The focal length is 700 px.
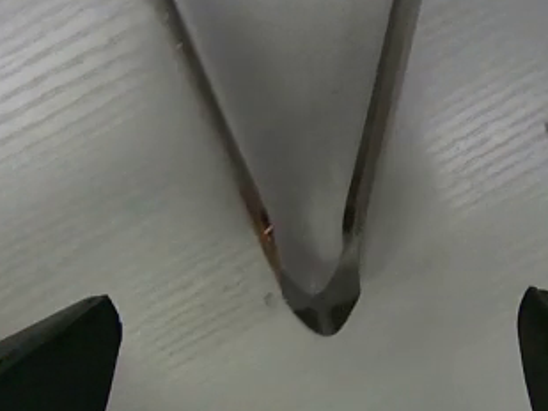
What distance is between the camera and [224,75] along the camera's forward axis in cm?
18.1

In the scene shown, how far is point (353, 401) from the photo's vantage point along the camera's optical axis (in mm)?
210

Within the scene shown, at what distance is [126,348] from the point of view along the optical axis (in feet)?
0.67

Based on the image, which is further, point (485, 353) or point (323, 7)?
point (485, 353)

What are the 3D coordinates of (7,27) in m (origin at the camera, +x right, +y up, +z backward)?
(-0.064, 0.043, -0.178)

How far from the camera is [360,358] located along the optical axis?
20.6 cm

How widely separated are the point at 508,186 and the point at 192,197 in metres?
0.09

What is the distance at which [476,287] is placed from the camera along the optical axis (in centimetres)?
19.9

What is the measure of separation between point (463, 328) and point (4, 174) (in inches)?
5.28

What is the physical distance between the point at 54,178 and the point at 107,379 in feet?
0.21

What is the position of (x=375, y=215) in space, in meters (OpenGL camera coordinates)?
(0.028, -0.003, -0.192)

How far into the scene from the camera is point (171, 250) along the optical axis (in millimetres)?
196

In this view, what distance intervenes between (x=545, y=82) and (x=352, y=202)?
6.1 cm

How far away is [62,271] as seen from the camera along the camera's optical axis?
0.20 metres

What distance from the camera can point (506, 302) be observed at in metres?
0.20

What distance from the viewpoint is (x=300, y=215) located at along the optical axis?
0.632 ft

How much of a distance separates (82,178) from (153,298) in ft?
0.13

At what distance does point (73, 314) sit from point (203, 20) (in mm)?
81

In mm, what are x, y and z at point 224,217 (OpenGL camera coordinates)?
(-13, -3, -192)

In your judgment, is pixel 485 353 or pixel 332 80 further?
pixel 485 353

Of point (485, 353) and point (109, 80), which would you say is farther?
point (485, 353)
